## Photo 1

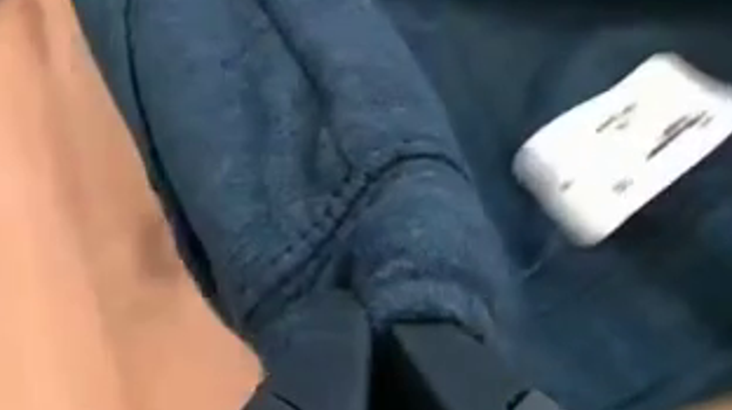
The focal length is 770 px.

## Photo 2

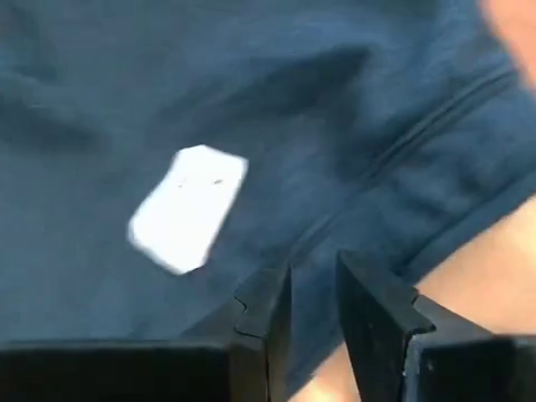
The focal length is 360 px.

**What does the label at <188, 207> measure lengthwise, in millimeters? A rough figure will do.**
about 63 mm

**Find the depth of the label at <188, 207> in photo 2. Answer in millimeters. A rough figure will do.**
about 169 mm

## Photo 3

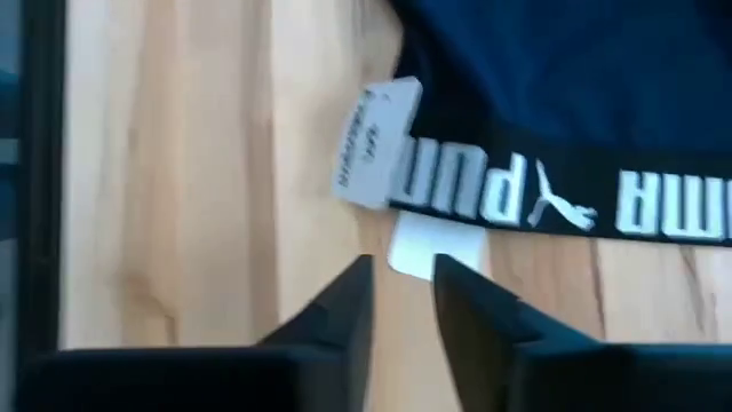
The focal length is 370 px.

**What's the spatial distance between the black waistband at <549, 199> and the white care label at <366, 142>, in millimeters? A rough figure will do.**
about 79 mm

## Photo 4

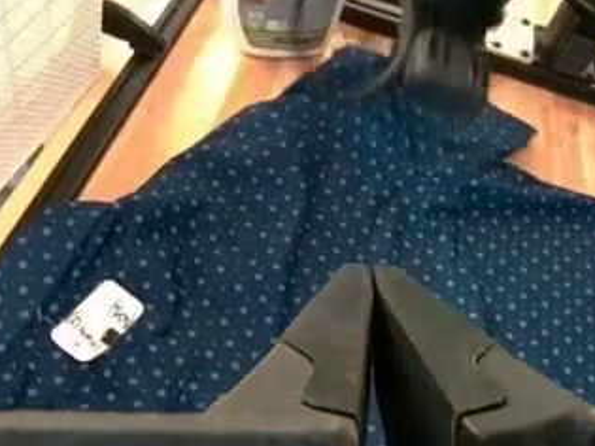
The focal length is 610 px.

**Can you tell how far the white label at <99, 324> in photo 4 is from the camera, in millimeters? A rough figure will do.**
about 382 mm

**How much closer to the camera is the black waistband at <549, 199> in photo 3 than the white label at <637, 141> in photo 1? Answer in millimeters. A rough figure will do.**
50 mm

